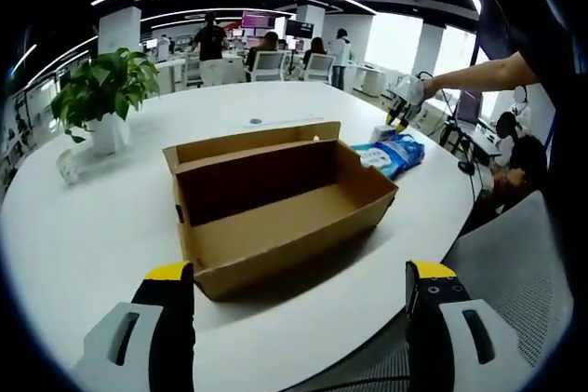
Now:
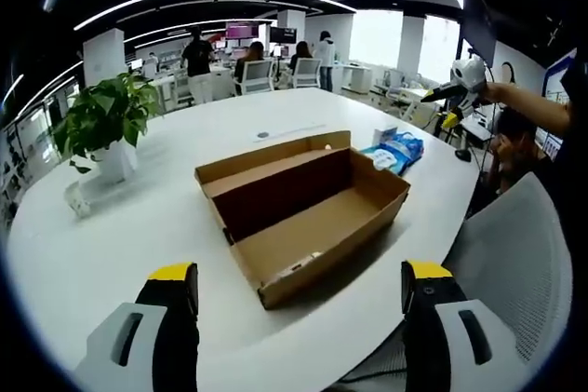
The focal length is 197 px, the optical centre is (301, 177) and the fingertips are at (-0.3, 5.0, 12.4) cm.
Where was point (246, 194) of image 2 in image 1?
[213, 174]
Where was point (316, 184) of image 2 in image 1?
[295, 175]
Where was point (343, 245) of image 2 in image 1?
[309, 241]
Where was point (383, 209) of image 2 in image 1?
[362, 209]
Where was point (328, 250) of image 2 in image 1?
[287, 243]
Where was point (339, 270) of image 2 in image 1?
[305, 269]
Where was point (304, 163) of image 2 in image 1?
[282, 149]
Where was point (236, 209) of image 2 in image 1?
[201, 188]
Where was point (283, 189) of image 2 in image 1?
[255, 174]
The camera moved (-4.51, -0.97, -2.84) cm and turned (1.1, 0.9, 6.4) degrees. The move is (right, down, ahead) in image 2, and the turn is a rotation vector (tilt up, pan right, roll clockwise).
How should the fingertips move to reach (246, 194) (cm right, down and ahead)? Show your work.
Match in image 1: (213, 174)
Lens distortion: too large to triangulate
Estimated depth ≈ 29.1 cm
Right of the camera ≈ -8.4 cm
Down from the camera ≈ 2.5 cm
Offset = (right, down, depth) - fingertips = (-8.4, 2.5, 29.1) - (-0.3, 5.0, 12.4) = (-8.1, -2.5, 16.7) cm
Between the fingers? no
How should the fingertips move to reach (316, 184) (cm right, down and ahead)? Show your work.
Match in image 1: (295, 175)
Lens distortion: small
With the camera's turn undone = (295, 175) rotated by (-1.1, -0.9, -6.4) degrees = (292, 180)
Shift in x = 292 - 316 = -24 px
Pixels from centre = 292 - 301 = -9 px
Depth = (focal length * move right - pixels from centre * move ahead) / shift = (197 * (-4.51) - (-9) * (-2.84)) / (-24) = (-888.47 - 25.56) / (-24) = -914.03 / (-24) = 38.1 cm
Right of the camera = (x - centre x) * depth / focal length = (316 - 301) * 38.1 / 197 = 2.9 cm
Down from the camera = (y - centre y) * depth / focal length = (184 - 177) * 38.1 / 197 = 1.4 cm
Offset = (right, down, depth) - fingertips = (2.9, 1.4, 38.1) - (-0.3, 5.0, 12.4) = (3.2, -3.6, 25.7) cm
Between the fingers? no
